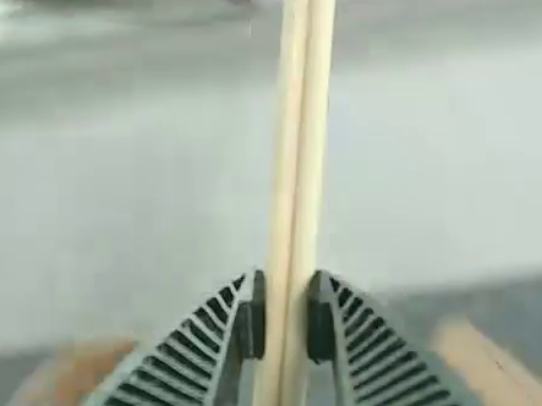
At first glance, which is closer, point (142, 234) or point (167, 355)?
point (167, 355)

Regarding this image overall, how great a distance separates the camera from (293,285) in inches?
5.00

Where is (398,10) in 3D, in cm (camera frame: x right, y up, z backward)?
(8.1, 12.3, -34.2)

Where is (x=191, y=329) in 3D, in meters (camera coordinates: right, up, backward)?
(-0.015, -0.024, -0.110)

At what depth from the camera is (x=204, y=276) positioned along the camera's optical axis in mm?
479

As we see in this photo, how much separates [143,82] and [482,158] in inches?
9.97

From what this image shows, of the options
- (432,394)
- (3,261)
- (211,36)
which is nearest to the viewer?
(432,394)

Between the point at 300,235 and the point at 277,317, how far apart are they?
19 mm

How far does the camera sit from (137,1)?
0.33 meters

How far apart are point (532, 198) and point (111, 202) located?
332 mm

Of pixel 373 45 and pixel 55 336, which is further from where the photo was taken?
pixel 55 336

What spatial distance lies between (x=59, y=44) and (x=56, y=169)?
0.10 meters

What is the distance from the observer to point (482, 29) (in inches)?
13.81

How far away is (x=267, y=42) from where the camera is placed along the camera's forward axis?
356 mm

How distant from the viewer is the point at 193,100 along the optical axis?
38.7cm

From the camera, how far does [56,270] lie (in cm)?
48.3

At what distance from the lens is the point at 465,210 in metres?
0.44

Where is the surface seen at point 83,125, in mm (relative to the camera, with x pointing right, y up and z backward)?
(-131, 55, -402)

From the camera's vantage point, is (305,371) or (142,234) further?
(142,234)

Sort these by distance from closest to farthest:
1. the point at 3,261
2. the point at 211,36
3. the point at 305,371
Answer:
1. the point at 305,371
2. the point at 211,36
3. the point at 3,261

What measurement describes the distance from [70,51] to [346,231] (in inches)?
9.50

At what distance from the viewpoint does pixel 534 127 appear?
1.289ft

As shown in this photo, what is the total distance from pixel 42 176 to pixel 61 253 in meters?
0.07
